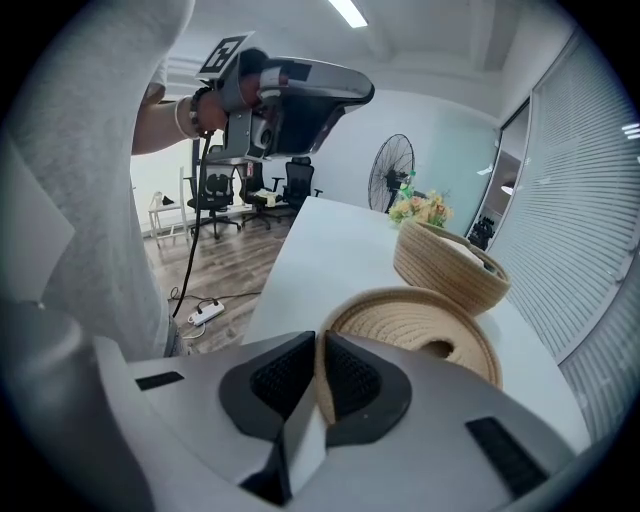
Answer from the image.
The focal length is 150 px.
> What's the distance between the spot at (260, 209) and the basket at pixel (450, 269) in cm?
270 centimetres
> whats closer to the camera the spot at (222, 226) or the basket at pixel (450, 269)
the basket at pixel (450, 269)
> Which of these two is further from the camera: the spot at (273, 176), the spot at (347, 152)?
the spot at (273, 176)
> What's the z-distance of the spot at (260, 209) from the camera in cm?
242 centimetres
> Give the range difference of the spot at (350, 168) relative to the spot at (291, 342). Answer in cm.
217 centimetres
